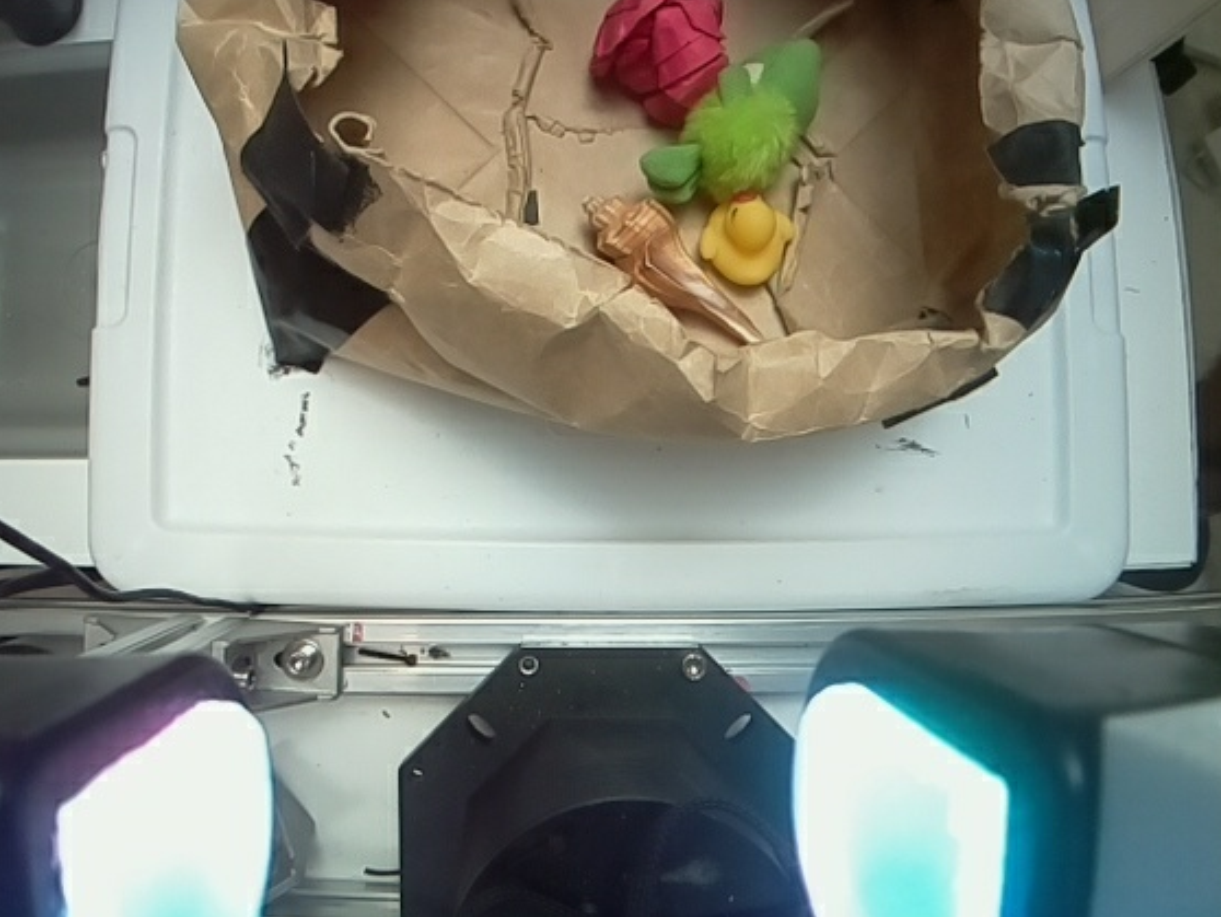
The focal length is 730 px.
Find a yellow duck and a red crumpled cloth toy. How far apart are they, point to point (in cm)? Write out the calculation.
Yellow duck: pixel (742, 241), depth ≈ 26.8 cm
Red crumpled cloth toy: pixel (659, 29), depth ≈ 25.1 cm
Gap in the image plane ≈ 7.9 cm
Depth gap = 26.8 - 25.1 = 1.7 cm
Total distance = √(gap in the image plane² + depth gap²) = √(7.9² + 1.7²) = 8.1 cm
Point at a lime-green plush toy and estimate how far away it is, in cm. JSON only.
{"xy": [747, 125], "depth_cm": 25.1}
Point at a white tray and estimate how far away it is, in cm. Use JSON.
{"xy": [609, 495], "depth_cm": 28.2}
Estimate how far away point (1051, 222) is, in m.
0.178
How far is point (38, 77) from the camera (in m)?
0.309
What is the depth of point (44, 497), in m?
0.292
